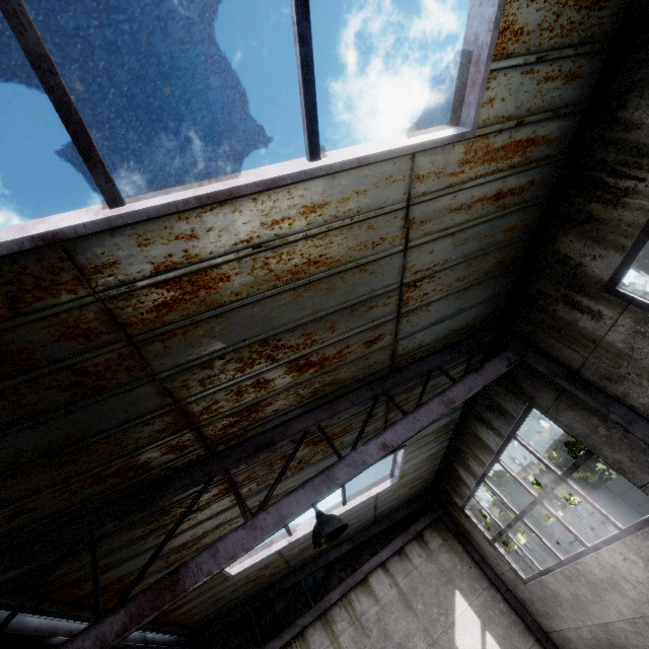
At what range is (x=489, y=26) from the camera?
2408 millimetres

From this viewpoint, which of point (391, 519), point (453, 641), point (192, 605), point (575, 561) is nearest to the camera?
point (575, 561)

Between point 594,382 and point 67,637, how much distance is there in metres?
8.70

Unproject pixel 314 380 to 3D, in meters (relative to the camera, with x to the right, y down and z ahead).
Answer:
(-0.12, 0.72, 4.17)

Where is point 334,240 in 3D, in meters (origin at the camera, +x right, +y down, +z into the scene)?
(0.09, -0.77, 2.97)

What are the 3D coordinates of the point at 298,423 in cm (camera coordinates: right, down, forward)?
(-35, 134, 441)

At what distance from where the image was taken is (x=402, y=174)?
2869mm

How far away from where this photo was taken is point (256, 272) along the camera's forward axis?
111 inches

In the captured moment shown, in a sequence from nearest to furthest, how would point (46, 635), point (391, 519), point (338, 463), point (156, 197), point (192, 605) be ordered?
point (156, 197) < point (338, 463) < point (46, 635) < point (192, 605) < point (391, 519)

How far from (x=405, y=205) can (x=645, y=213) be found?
2496 mm

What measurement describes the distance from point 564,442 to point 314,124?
40022 millimetres

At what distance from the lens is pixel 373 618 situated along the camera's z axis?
880 cm

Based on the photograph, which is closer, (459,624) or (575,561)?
(575,561)

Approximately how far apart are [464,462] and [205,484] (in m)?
6.71

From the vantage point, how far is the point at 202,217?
2340 mm

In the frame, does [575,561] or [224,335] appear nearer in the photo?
[224,335]

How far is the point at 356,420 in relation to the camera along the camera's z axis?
536cm

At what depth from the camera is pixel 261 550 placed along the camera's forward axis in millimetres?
7504

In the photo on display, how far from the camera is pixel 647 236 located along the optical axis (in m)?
3.40

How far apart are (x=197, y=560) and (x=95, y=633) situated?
3.19ft

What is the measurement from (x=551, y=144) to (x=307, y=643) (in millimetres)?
11845

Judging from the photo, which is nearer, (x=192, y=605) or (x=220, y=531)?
(x=220, y=531)

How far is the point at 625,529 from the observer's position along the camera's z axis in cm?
509
